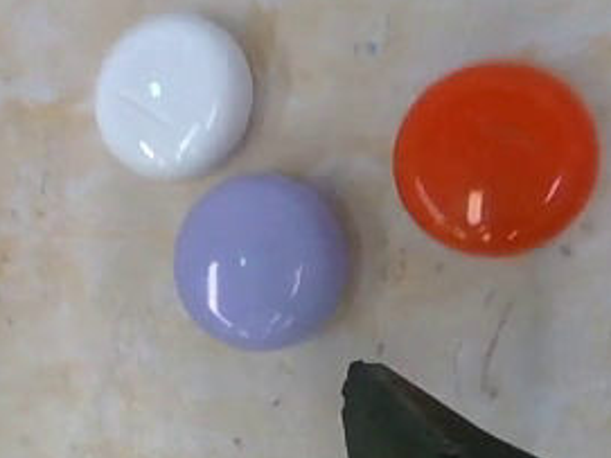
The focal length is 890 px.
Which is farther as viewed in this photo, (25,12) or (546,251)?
(25,12)

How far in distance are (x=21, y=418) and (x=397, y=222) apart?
0.139 metres

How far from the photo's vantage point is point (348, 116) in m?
0.256

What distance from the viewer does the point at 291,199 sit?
9.44 inches

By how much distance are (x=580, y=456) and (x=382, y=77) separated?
112mm

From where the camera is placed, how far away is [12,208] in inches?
11.44

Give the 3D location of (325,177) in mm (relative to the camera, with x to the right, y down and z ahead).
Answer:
(5, -15, 257)

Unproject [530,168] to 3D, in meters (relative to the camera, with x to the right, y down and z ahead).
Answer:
(0.052, -0.014, 0.220)

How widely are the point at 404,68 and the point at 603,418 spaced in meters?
0.105

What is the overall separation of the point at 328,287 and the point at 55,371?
0.334 feet

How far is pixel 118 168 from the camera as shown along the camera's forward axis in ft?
0.914

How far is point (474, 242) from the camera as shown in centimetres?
22.6

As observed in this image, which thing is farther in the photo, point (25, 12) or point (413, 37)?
point (25, 12)

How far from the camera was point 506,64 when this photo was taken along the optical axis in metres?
0.227

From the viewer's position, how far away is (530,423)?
234 millimetres

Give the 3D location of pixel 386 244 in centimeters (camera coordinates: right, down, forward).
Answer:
(2.2, 0.4, 25.0)

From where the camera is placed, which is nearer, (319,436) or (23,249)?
(319,436)

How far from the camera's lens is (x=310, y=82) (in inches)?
10.27

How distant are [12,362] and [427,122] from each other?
15.6cm

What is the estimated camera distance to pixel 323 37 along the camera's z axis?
0.261 meters

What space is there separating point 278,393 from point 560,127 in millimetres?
104
